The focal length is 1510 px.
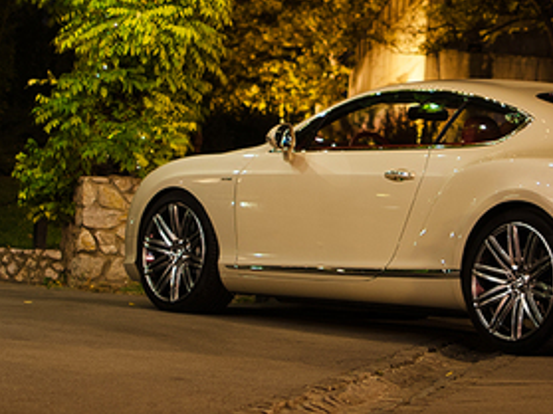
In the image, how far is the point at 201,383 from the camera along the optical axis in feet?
22.9

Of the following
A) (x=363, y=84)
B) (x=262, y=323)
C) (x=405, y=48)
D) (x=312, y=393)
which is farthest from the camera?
(x=363, y=84)

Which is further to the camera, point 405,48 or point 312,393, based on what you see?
point 405,48

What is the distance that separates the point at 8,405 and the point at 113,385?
0.75 metres

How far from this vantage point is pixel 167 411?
20.3ft

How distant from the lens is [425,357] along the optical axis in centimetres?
844

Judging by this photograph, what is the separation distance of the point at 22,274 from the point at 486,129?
7083mm

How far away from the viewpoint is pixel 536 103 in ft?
28.6

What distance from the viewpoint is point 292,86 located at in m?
36.7

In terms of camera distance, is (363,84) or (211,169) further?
(363,84)

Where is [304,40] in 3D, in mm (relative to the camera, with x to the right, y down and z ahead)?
(666, -3974, 36101)

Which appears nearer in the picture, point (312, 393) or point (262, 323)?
point (312, 393)

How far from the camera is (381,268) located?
30.0 ft

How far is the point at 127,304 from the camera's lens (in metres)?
11.6

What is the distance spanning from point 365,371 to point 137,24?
6208 millimetres

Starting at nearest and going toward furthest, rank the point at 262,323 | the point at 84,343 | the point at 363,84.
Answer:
the point at 84,343
the point at 262,323
the point at 363,84

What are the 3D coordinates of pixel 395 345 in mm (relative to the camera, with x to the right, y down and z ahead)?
(702, 820, 8883)

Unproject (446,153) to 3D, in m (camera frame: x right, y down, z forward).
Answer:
(1.01, -0.32, 8.90)

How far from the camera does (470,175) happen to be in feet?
28.4

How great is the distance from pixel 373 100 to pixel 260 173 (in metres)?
0.96

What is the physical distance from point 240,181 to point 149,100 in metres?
3.77

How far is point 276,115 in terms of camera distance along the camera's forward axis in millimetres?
39933

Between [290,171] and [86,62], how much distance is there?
4.49 metres
